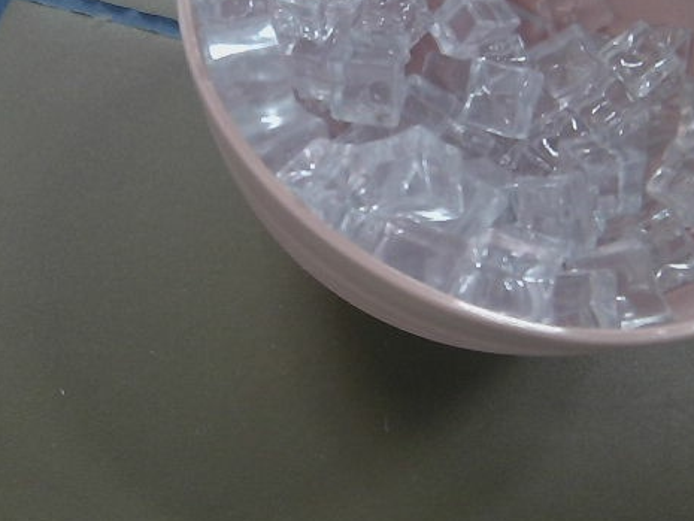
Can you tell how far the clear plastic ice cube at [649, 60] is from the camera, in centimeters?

About 25.3 cm.

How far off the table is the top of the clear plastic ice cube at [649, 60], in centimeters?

It reaches 6.3 cm.

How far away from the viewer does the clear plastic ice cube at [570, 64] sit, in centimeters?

About 26.2 cm from the camera.

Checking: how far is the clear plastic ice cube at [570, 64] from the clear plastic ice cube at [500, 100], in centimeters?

Around 3.2 cm, point to point.

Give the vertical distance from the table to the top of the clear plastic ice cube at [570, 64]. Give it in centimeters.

Its top is 5.2 cm up.

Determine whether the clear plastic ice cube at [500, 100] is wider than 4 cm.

no

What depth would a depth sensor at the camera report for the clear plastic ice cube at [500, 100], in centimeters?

The camera is 25.7 cm from the clear plastic ice cube at [500, 100].

